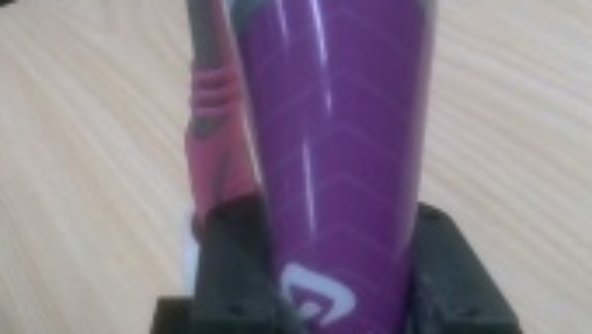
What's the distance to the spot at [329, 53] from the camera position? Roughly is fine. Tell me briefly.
It's 8 cm away.
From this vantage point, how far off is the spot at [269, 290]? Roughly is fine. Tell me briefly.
Estimated at 8 cm.
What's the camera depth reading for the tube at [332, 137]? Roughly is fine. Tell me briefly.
Somewhere near 8 cm.
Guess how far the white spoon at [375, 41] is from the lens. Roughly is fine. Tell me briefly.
I'd need a view that shows the white spoon, and this one doesn't.
